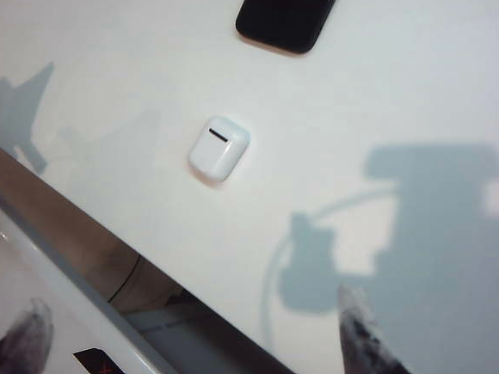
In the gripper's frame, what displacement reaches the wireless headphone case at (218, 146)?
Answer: 0.6cm to the left, then 8.5cm down, then 24.3cm forward
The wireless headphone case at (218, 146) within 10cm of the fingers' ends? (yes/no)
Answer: no
